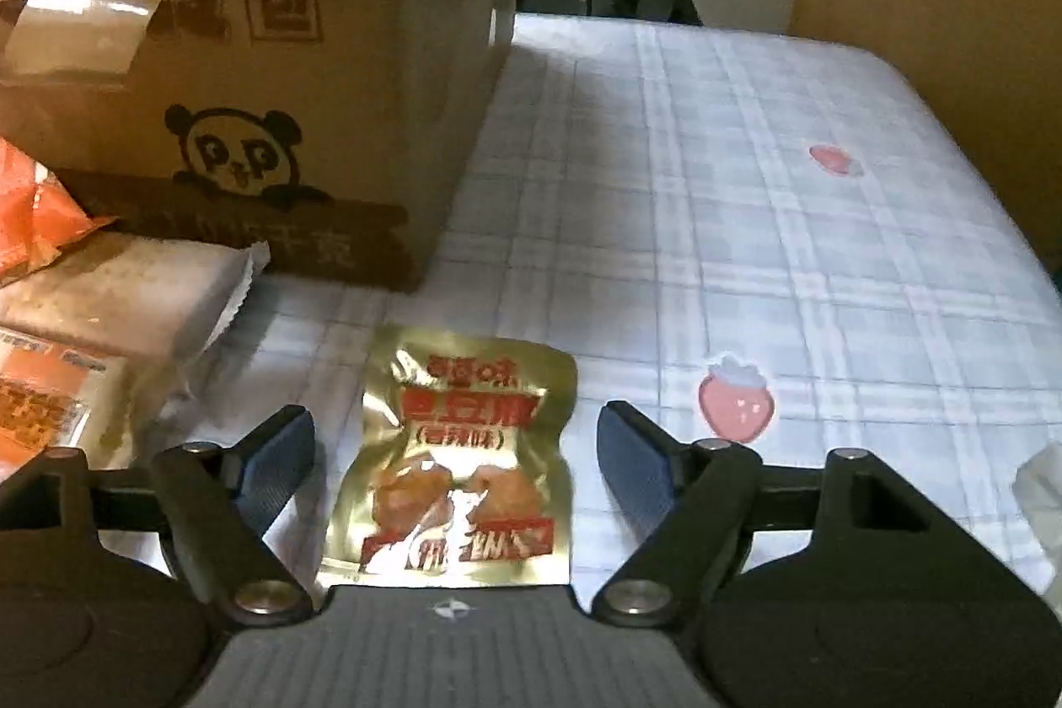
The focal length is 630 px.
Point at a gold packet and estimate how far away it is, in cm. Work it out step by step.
Position in the image: (457, 464)
Edges: (357, 454), (568, 467)
Size in pixels = sqrt((568 - 357)^2 + (467 - 454)^2) = 211 px
Real size ≈ 5.5 cm
Distance from the camera = focal length * real size / size in pixels = 630 * 5.5 / 211 = 16.4 cm
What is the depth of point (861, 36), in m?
0.398
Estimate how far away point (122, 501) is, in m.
0.080
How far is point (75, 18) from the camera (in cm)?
10.1
